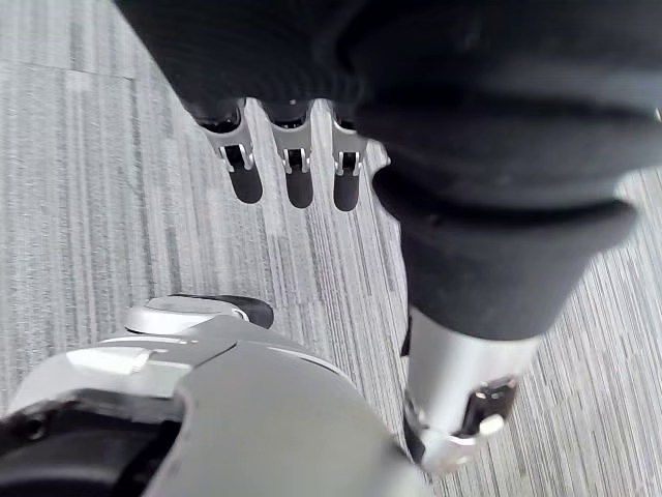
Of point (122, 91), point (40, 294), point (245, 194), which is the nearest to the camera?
point (245, 194)

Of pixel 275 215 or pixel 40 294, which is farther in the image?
pixel 275 215

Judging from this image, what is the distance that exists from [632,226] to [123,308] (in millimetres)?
598

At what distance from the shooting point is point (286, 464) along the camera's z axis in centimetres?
8.0

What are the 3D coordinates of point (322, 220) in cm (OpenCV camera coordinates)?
(-4.0, -8.4, 70.7)

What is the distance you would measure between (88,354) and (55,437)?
0.034m

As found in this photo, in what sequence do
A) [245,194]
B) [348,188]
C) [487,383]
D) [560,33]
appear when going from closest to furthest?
[560,33] → [487,383] → [348,188] → [245,194]

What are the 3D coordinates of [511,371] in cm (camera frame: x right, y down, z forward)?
(3.7, 2.4, 6.7)

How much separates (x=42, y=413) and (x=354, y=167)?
0.139 meters

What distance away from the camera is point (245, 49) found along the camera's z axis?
1.98 inches

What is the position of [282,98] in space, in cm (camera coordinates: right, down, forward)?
(-1.1, -3.1, 6.3)

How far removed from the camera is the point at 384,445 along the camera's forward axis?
0.358 ft

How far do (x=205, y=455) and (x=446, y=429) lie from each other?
6.2 cm

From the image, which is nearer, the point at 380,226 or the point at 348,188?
the point at 348,188

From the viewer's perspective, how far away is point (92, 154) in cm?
51.5

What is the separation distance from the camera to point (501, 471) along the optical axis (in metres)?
0.840

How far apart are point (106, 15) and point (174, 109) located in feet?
0.652

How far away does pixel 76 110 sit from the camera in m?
0.515

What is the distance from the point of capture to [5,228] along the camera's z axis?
0.445 metres

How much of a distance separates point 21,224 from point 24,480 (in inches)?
21.78

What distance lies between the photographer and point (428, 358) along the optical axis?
0.231 ft

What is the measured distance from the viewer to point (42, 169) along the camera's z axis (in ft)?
1.571

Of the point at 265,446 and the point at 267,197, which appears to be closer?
the point at 265,446
